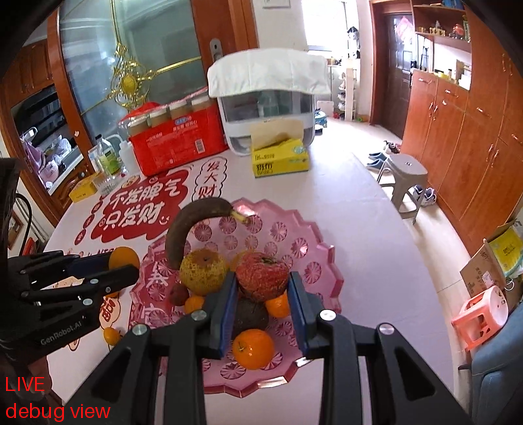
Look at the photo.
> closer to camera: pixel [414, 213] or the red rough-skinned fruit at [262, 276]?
Of pixel [414, 213] and the red rough-skinned fruit at [262, 276], the camera is closer to the red rough-skinned fruit at [262, 276].
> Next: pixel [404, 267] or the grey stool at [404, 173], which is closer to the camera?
Measured from the camera, the closer of pixel [404, 267] and the grey stool at [404, 173] is pixel [404, 267].
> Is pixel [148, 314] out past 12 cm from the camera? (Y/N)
Y.
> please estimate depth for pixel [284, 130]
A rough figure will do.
The camera's distance to pixel [284, 130] comes out to 44 cm.
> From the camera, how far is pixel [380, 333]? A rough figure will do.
Pixel [380, 333] sits 6 cm from the camera.
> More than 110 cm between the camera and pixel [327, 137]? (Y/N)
N.
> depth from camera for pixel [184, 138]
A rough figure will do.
The camera depth at pixel [184, 138] is 52 cm.
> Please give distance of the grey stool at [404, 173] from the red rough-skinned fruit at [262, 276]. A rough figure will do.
The straight-line distance between the grey stool at [404, 173] and the red rough-skinned fruit at [262, 276] is 125 cm.
